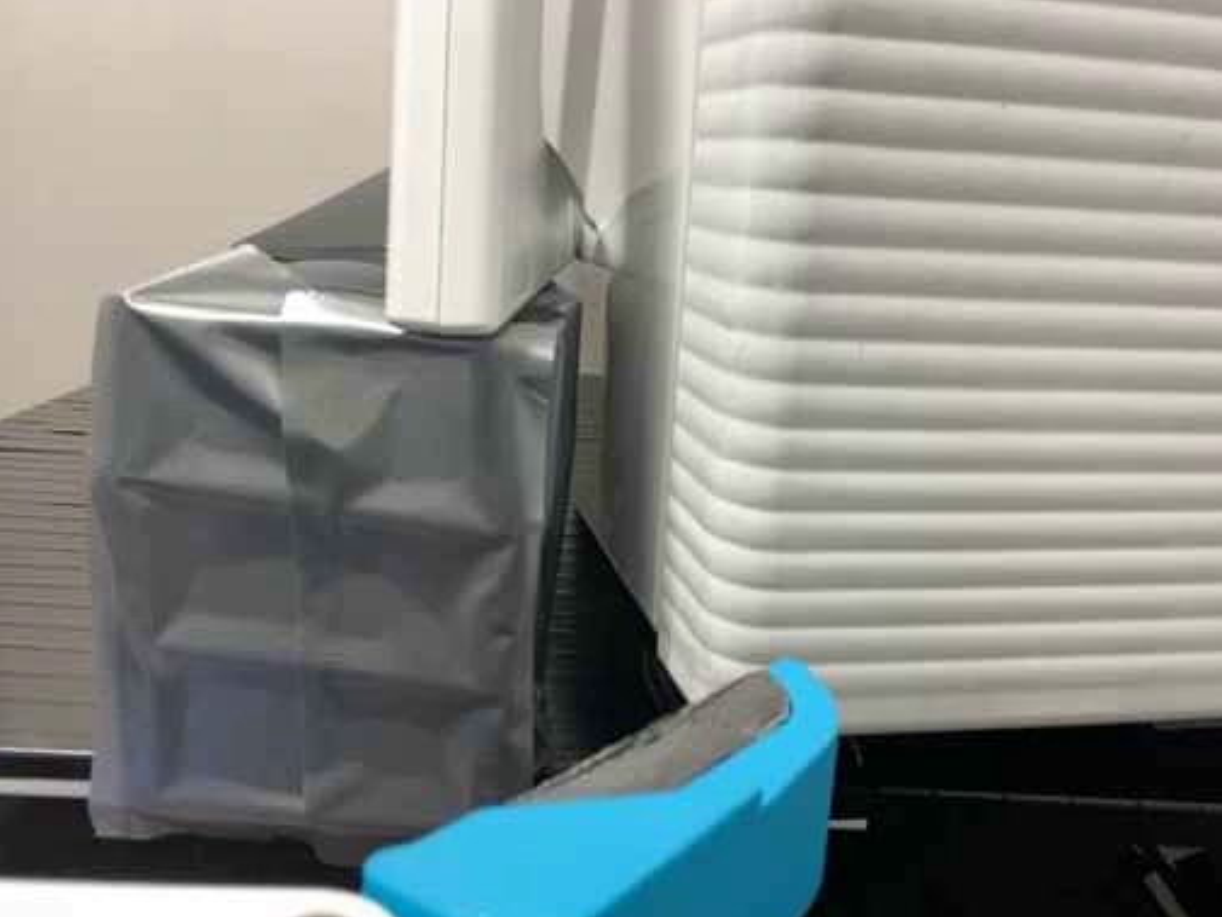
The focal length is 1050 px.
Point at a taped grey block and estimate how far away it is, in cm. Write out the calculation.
Pixel: (327, 579)
Endpoints: (301, 839), (344, 260)
Size in pixels = √((344 − 301)² + (839 − 260)²) = 581 px
Physical size ≈ 12.4 cm
Distance from the camera = focal length × physical size / size in pixels = 1050 × 12.4 / 581 = 22.4 cm
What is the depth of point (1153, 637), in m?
0.203
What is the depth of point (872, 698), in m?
0.200
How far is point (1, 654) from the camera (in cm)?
30.7
